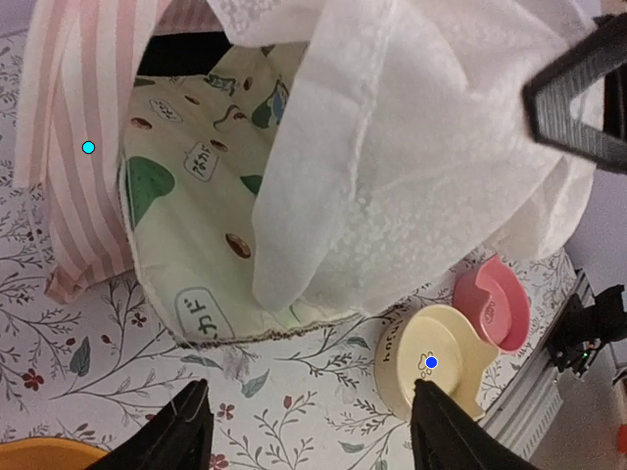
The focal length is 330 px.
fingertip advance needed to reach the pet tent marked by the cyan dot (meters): 0.076
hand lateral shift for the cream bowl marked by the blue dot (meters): 0.129 right
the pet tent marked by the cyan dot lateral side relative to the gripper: left
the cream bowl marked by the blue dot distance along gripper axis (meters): 0.171
